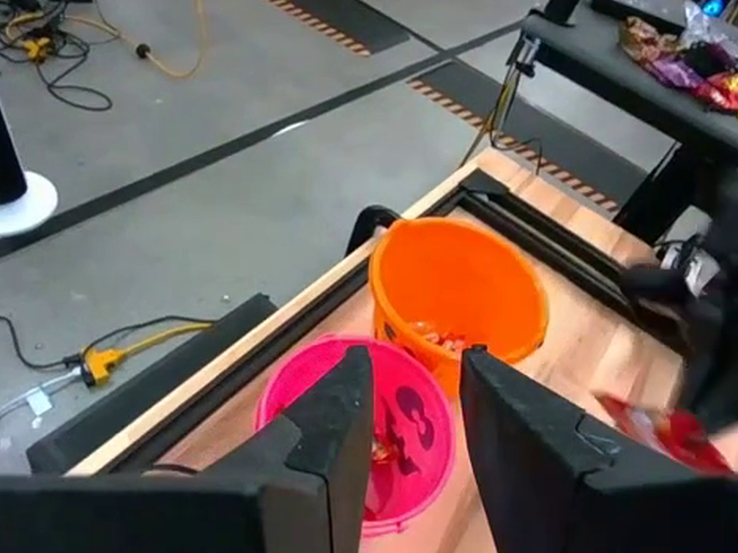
Euclidean the surface at <272, 163>–the surface at <133, 473>: 1.718 meters
the surface at <188, 68> camera depth: 2.289 meters
the surface at <272, 163> camera distance: 2.000 meters
lens-to-surface at <418, 435> distance: 0.426 meters
lens-to-surface at <694, 366> distance: 0.310 meters
camera-to-surface at <726, 32> distance: 0.934 meters
